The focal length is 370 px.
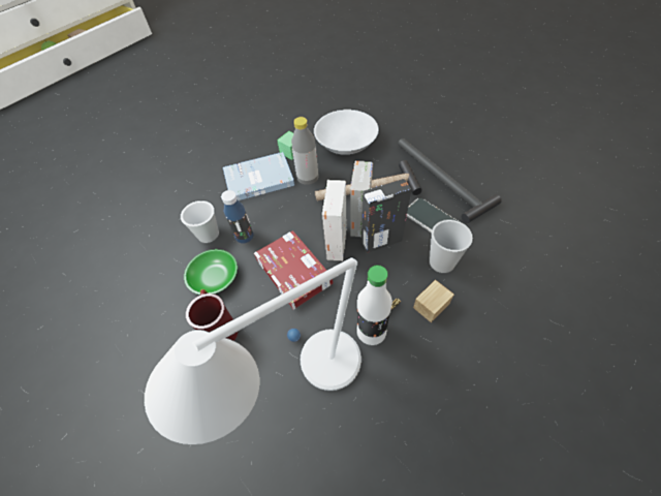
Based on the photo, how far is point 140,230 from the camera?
0.96 m

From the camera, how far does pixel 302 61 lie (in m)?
1.40

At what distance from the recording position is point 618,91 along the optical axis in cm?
120.0

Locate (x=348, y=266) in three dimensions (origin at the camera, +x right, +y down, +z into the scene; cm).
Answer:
(2.5, 2.5, 50.7)

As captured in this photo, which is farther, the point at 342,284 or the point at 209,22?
the point at 209,22

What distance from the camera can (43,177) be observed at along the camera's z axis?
1100mm

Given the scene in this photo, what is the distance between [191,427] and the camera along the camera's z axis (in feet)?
1.29

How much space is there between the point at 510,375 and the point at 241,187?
773 millimetres

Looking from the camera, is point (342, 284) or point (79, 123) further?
point (79, 123)

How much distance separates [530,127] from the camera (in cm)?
112.0

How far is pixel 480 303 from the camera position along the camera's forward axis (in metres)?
0.80

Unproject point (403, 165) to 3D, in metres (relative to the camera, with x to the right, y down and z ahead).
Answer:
(0.200, -0.225, 1.017)

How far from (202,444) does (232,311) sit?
0.857 feet

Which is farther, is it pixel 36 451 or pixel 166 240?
pixel 166 240

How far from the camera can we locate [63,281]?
88.3 centimetres

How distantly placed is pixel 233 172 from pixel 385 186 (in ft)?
1.59

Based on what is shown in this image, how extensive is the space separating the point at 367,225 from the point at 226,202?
311 mm
